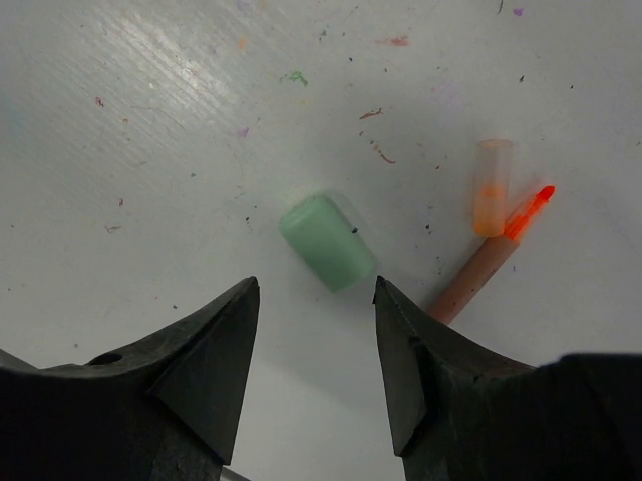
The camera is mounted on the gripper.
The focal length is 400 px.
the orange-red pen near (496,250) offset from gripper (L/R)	Right: 77 mm.
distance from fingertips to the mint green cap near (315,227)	29 mm.
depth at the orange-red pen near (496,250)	170 mm.
